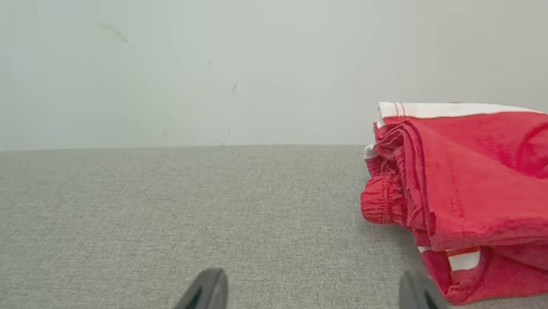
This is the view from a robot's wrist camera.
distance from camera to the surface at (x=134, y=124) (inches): 28.3
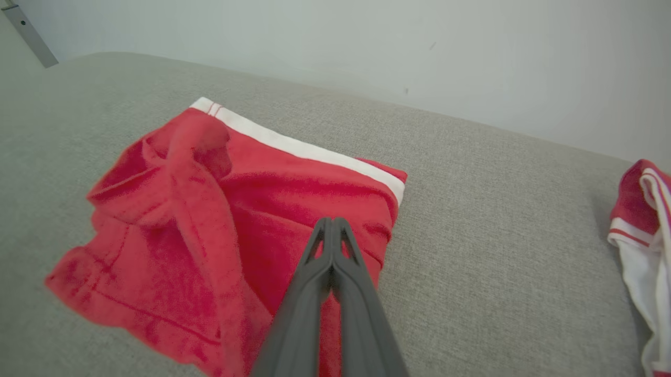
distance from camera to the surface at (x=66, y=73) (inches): 14.9
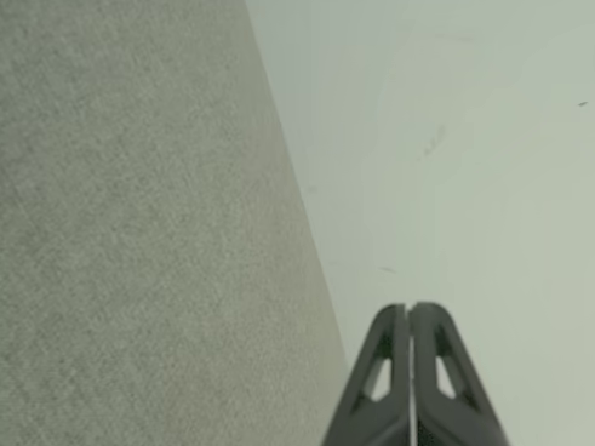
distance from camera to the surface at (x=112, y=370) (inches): 7.4
